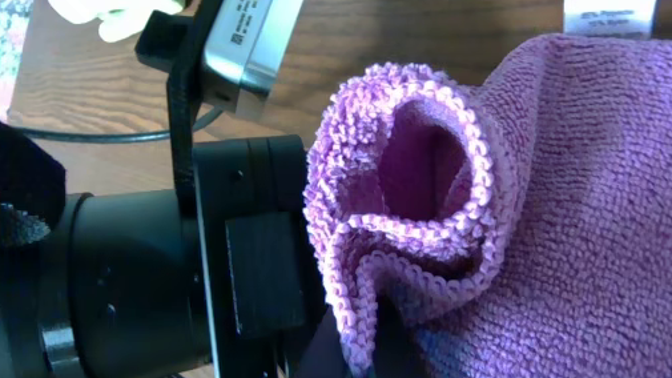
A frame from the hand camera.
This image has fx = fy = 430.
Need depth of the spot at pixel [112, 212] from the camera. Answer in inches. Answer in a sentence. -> Measured from the camera, the spot at pixel [112, 212] is 5.0 in away.
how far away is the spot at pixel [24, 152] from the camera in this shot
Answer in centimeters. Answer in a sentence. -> The spot at pixel [24, 152] has a depth from the camera of 10.5 cm.
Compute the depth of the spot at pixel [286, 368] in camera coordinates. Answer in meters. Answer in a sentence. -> Along the camera's viewing axis, the spot at pixel [286, 368] is 0.106 m out.
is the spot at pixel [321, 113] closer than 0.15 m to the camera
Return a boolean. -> false
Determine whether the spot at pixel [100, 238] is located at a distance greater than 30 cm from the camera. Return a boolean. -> false
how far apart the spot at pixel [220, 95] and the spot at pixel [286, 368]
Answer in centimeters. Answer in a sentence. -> The 3D distance between the spot at pixel [220, 95] and the spot at pixel [286, 368] comes to 8.4 cm.
